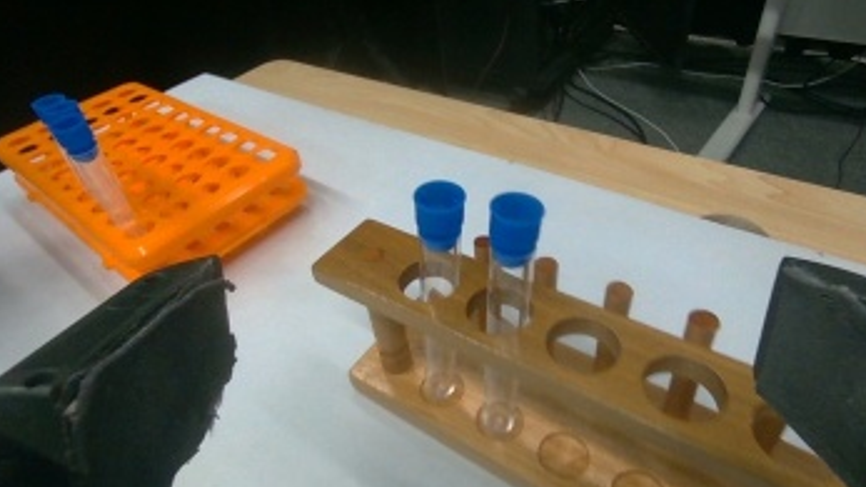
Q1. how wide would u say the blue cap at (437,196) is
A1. approx. 1.5cm

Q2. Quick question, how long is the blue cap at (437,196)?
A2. approx. 2.1cm

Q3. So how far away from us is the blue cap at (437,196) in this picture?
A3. approx. 17.1cm

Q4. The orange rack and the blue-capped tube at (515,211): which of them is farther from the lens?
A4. the orange rack

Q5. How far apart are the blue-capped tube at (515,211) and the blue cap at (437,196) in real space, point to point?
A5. approx. 2.6cm

